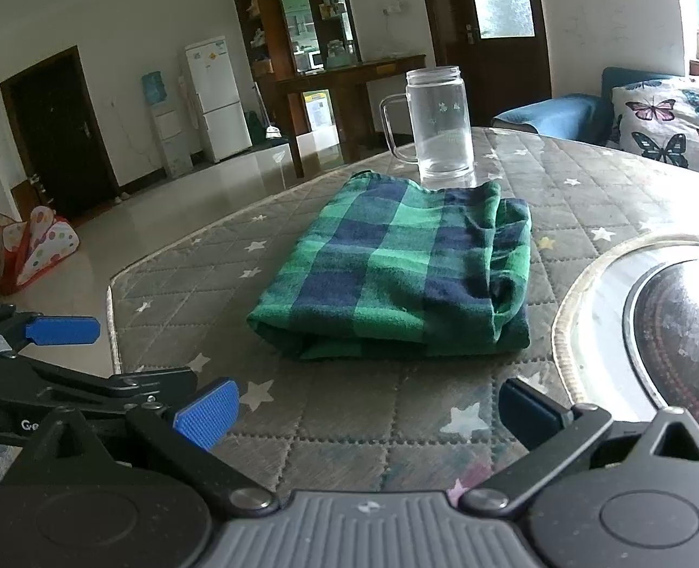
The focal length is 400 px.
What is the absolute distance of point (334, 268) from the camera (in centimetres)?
28.3

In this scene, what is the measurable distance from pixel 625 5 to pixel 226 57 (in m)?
4.22

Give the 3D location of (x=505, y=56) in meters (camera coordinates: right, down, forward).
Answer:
(0.986, -1.469, 2.139)

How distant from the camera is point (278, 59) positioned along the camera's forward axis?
170.62 inches

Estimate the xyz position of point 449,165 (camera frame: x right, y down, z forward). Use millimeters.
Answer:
(131, -158, 507)

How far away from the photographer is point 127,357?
0.32 m

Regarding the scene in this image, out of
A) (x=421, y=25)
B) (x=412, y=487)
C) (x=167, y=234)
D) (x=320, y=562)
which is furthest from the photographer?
(x=167, y=234)

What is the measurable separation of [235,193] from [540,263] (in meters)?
3.27

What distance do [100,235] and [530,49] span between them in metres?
3.87

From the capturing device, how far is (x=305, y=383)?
0.820 feet

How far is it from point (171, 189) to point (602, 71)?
409.4cm

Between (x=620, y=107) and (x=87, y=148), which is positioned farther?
(x=87, y=148)

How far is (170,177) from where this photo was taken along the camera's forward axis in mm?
4611

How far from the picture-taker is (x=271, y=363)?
0.895 feet

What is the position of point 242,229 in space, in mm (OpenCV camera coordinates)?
(-137, -69, 498)

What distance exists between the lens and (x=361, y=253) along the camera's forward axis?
0.957 feet

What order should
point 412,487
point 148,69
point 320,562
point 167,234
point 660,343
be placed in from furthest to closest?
point 148,69, point 167,234, point 660,343, point 412,487, point 320,562

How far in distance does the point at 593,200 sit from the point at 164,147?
16.528ft

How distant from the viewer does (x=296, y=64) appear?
4.46 metres

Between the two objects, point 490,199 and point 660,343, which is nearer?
point 660,343

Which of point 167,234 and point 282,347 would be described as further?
point 167,234

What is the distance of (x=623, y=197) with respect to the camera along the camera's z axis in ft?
1.25

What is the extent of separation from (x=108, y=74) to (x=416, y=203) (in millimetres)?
5215
